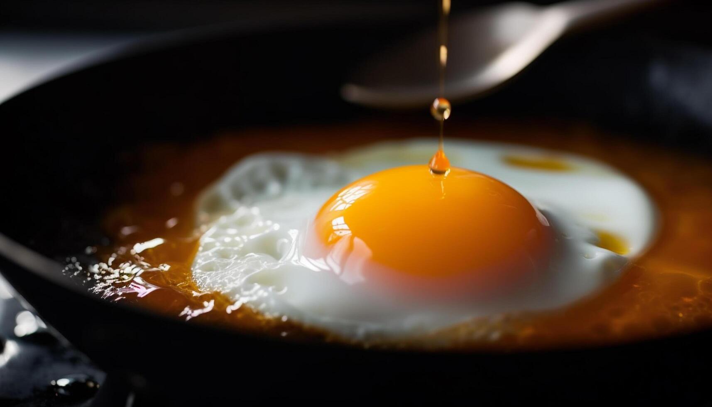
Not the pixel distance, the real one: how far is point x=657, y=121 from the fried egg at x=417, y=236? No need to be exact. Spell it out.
ten centimetres
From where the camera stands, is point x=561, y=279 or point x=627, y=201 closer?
point x=561, y=279
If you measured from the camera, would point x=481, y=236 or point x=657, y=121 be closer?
point x=481, y=236
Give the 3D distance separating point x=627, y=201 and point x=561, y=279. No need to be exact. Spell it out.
five centimetres
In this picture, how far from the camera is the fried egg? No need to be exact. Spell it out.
eighteen centimetres
